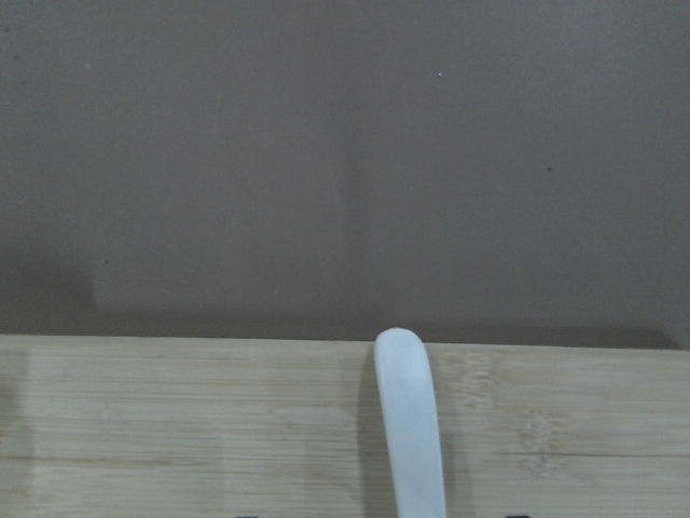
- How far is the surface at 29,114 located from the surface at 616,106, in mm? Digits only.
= 217
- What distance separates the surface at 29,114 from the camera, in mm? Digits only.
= 182
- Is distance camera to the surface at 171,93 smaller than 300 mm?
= Yes
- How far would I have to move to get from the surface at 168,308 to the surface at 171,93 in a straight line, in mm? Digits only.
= 78
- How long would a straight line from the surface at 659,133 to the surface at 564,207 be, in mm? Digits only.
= 46
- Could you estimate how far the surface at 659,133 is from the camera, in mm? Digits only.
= 187
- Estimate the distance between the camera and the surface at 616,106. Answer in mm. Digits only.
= 187
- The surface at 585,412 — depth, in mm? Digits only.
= 168
